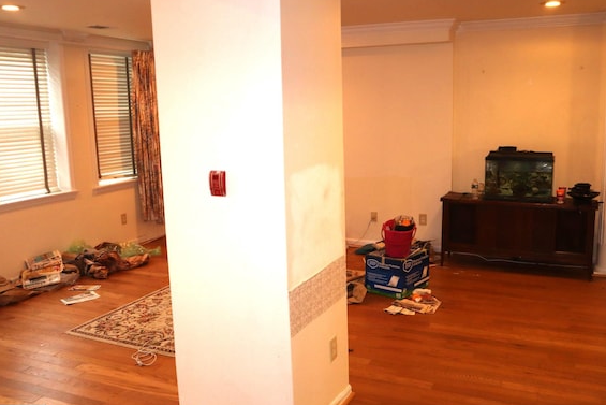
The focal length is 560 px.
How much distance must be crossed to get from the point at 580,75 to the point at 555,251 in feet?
5.42

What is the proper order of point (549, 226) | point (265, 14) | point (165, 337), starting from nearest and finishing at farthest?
1. point (265, 14)
2. point (165, 337)
3. point (549, 226)

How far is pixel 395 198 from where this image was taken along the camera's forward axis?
19.7 feet

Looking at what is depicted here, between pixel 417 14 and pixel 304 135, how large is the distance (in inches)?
117

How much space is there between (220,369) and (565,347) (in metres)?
2.27

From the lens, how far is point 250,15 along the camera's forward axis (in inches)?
89.4

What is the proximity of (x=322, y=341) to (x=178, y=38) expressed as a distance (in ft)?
5.07

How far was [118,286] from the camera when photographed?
5072 mm

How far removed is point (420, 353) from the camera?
11.6 feet

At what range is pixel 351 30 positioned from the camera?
5679 millimetres

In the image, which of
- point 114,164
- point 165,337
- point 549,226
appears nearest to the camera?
point 165,337

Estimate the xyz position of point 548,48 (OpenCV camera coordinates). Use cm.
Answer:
(230, -143, 520)

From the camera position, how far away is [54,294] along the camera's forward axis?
4.90 meters

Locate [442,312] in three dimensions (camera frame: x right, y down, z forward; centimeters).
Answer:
(105, 83, 423)

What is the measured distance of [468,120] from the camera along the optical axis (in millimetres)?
5630

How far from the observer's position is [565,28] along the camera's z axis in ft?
16.8

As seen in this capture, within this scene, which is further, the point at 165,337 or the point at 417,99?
the point at 417,99

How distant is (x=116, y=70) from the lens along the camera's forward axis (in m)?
6.27

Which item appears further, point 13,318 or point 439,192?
point 439,192

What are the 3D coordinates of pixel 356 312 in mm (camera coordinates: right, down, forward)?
(410, 836, 4292)

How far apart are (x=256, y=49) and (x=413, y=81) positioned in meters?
3.73

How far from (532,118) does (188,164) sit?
3956mm

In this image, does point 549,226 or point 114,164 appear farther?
point 114,164
